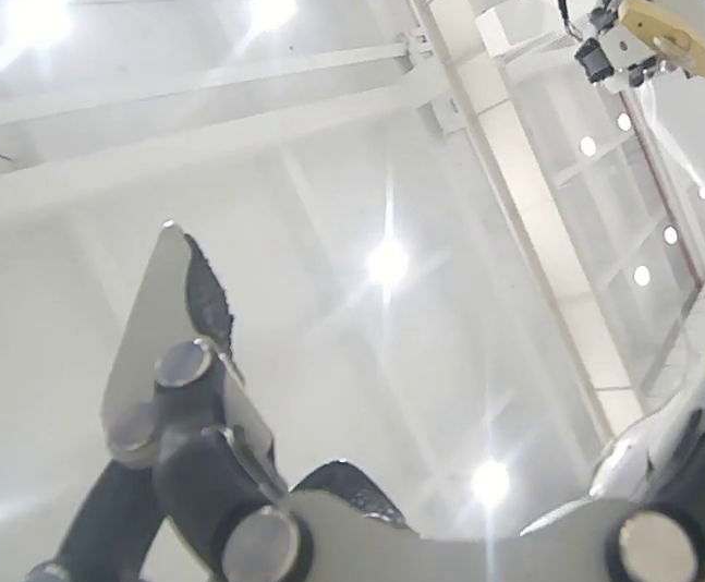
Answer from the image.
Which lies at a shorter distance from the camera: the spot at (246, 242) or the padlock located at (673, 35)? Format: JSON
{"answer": "padlock located at (673, 35)"}
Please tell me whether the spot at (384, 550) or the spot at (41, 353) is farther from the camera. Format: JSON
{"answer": "spot at (41, 353)"}
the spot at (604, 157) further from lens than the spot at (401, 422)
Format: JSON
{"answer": true}
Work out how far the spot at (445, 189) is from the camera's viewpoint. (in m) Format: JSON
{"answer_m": 4.6}
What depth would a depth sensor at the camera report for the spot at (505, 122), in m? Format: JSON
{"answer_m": 4.5}
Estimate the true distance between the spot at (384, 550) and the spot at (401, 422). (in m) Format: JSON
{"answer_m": 4.4}
